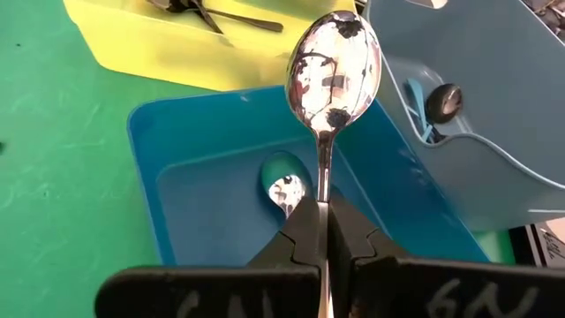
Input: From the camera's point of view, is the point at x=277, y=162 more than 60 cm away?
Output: no
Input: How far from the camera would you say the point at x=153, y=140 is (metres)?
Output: 0.19 m
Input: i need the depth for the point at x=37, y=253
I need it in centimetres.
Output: 18 cm
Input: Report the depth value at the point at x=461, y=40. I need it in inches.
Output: 14 in
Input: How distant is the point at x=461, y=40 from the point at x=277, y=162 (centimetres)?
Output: 31 cm
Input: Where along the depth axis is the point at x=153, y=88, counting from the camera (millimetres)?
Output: 268 mm
